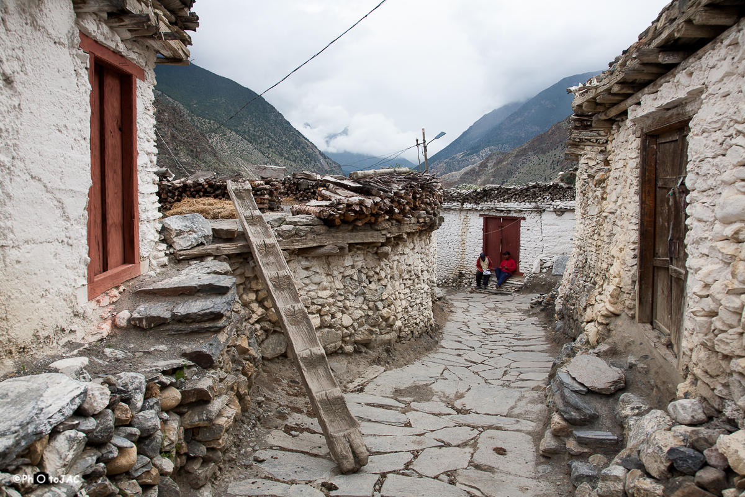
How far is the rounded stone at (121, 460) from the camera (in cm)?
207.6
